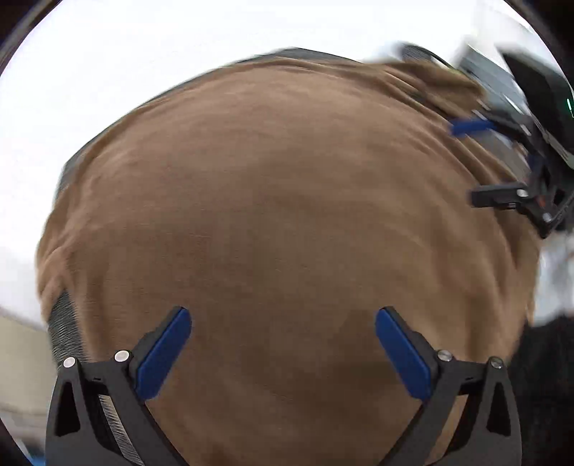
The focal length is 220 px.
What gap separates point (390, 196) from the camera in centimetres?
19.7

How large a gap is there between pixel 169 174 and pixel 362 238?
0.735 feet

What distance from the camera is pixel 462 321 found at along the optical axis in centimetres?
13.7

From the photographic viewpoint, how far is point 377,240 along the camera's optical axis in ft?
0.57

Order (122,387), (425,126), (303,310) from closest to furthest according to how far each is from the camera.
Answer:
(122,387) → (303,310) → (425,126)

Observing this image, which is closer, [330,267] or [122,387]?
[122,387]

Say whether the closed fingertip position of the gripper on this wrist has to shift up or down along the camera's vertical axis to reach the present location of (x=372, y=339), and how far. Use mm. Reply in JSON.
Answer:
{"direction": "down", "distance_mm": 31}

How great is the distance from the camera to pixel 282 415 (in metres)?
0.12

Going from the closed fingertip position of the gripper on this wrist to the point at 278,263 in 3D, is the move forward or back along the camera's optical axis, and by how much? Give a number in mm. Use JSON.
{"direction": "forward", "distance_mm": 42}

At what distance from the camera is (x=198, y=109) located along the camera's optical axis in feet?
0.95

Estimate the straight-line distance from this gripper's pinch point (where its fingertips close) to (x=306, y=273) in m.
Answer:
0.04

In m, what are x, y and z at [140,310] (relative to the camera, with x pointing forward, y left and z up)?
(0.162, 0.127, -0.058)

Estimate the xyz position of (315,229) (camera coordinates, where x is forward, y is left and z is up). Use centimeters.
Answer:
(18.4, -2.6, 1.3)

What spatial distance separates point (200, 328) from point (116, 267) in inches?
4.89

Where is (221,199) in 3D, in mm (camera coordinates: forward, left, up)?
(209, 61, 44)

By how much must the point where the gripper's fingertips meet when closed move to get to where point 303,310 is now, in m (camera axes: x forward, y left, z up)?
(0.022, -0.014, -0.011)

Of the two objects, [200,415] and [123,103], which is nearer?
[200,415]

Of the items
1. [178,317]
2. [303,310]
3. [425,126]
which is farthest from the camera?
[425,126]

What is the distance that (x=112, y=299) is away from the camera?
0.555ft

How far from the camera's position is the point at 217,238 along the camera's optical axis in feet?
0.62

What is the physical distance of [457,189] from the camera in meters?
0.20

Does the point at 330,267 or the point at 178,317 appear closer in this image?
the point at 178,317

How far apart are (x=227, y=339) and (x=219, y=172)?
170mm

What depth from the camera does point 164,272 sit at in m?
0.18

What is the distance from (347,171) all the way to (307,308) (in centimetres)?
14.3

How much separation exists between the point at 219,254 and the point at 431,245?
0.617 ft

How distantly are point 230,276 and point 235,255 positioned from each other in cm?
1.9
